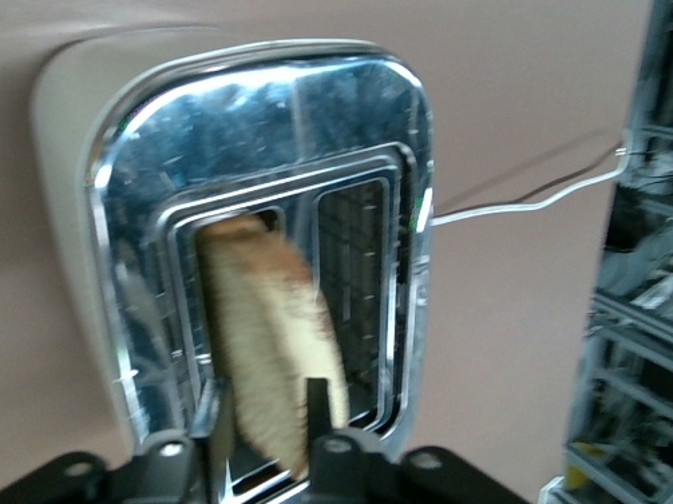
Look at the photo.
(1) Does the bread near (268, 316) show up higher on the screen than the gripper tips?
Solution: Yes.
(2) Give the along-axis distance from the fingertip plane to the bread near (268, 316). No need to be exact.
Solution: Roughly 2 centimeters.
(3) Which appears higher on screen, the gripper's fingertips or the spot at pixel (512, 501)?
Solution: The gripper's fingertips.
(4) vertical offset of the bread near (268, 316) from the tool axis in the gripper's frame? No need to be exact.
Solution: 2 centimeters up.
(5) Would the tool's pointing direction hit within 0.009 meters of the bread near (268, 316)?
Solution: no
